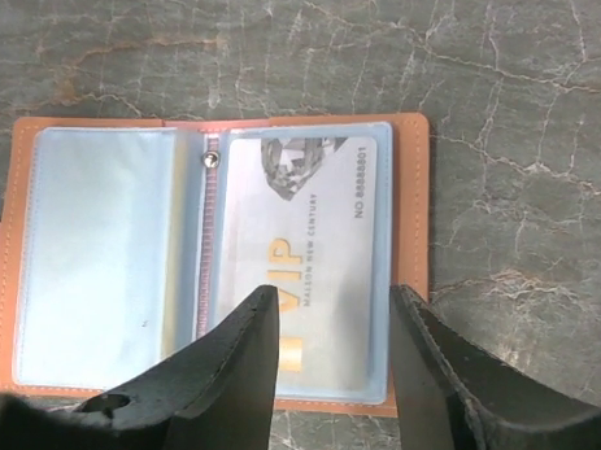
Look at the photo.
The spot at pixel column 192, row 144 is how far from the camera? approx. 21.4 centimeters
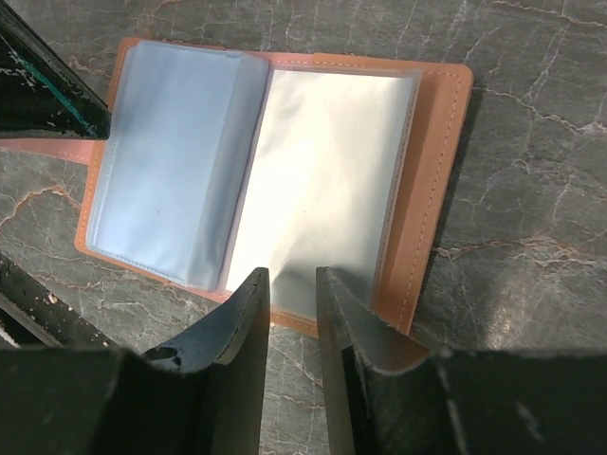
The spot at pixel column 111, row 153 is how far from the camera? approx. 18.4 centimeters
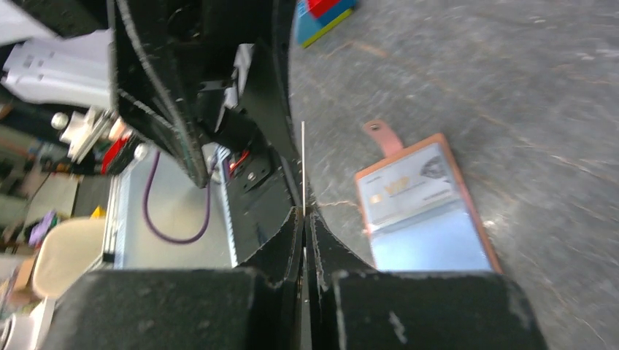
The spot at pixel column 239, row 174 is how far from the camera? approx. 50.3 centimeters
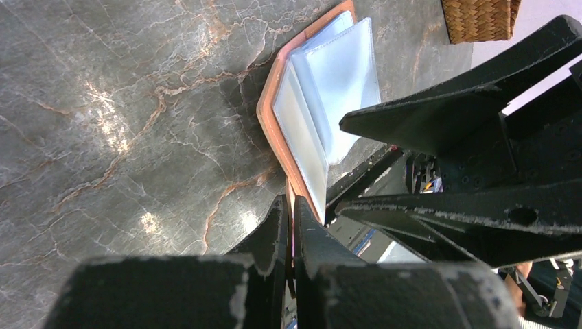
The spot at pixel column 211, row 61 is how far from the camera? approx. 15.3 centimeters
